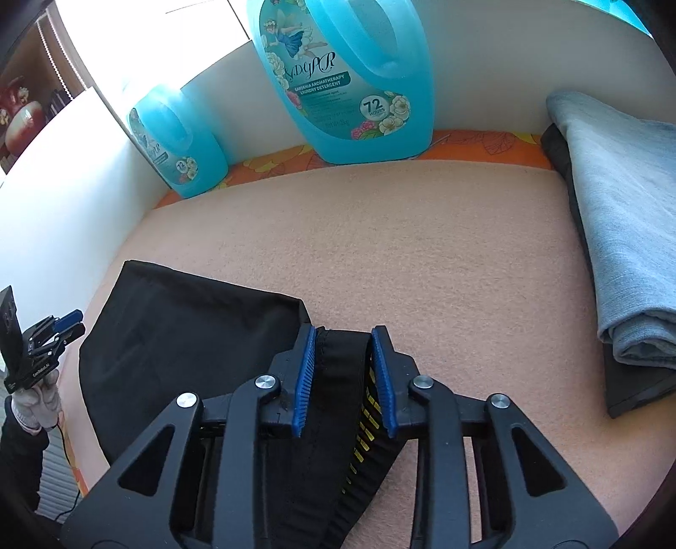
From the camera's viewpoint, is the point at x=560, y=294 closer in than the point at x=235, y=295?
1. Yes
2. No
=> 1. Yes
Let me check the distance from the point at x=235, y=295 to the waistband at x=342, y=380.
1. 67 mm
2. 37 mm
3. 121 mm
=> 3. 121 mm
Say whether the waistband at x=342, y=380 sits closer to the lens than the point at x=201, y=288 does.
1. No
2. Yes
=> 2. Yes
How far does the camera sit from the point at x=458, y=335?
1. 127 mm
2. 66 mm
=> 1. 127 mm
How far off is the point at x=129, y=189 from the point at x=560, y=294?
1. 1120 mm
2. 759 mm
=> 2. 759 mm
